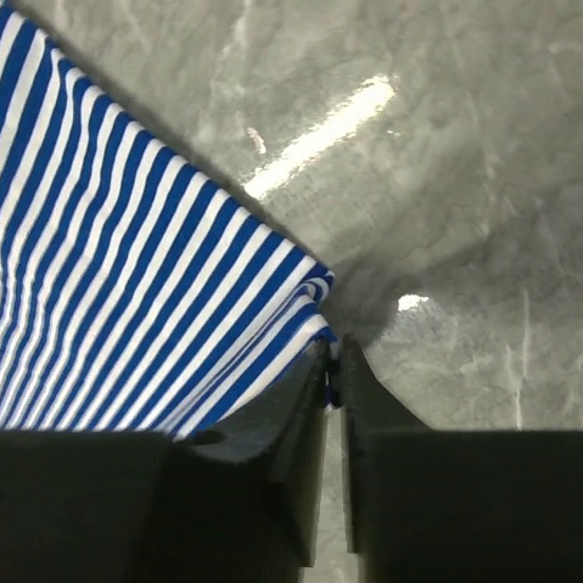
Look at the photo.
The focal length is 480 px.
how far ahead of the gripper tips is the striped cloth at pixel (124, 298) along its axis 4.6 cm ahead.
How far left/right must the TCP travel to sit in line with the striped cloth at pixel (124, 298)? Close to 9.3 cm left.
